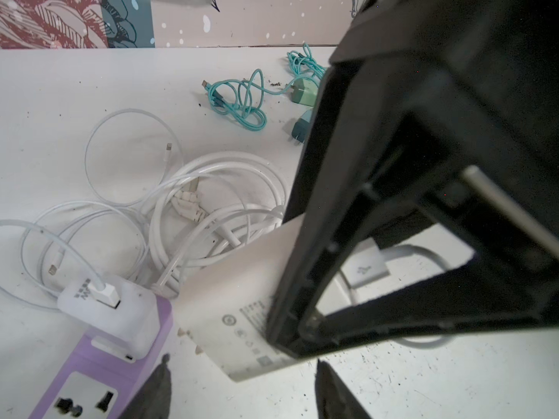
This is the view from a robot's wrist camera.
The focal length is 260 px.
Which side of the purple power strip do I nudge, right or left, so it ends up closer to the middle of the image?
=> left
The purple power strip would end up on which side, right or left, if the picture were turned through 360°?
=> left
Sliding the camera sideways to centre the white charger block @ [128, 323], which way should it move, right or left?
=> left
